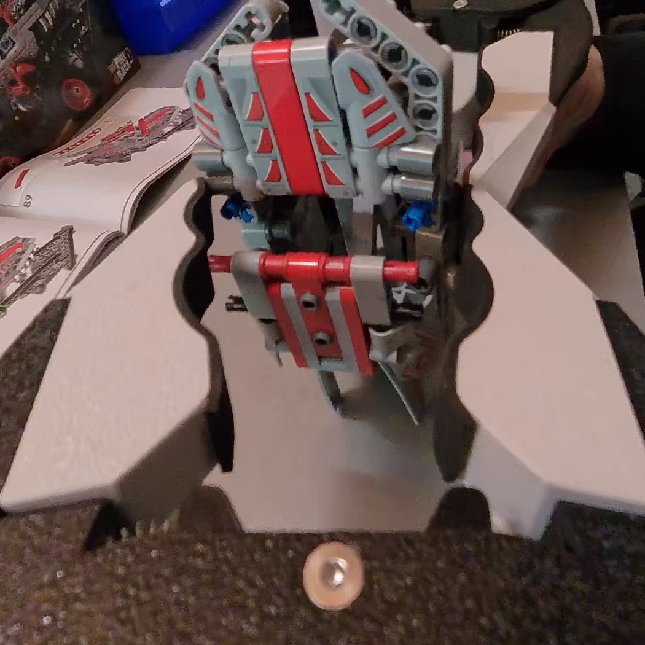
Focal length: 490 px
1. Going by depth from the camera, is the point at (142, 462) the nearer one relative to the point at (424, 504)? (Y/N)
Y.
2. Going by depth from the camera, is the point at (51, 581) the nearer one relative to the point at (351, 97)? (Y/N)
Y.
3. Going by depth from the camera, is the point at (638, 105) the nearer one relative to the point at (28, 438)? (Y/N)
N.
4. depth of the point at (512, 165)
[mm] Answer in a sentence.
Along the camera's viewing axis, the point at (512, 165) is 150 mm out.
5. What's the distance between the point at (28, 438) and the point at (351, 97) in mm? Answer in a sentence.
Measured in 3D, the distance from the point at (28, 438) to the point at (351, 97) is 84 mm.
